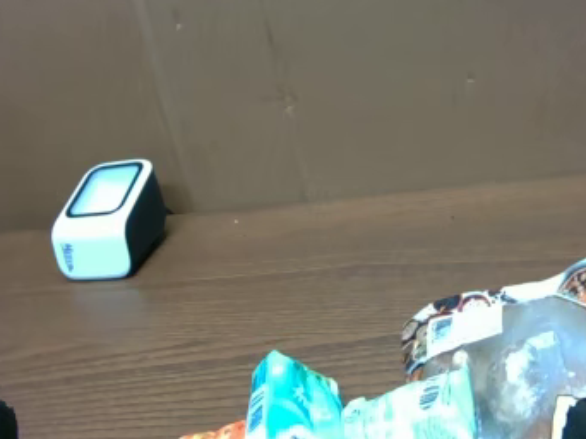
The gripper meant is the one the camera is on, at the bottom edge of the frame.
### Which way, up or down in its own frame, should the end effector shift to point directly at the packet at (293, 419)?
down

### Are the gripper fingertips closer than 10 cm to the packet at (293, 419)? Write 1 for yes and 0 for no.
0

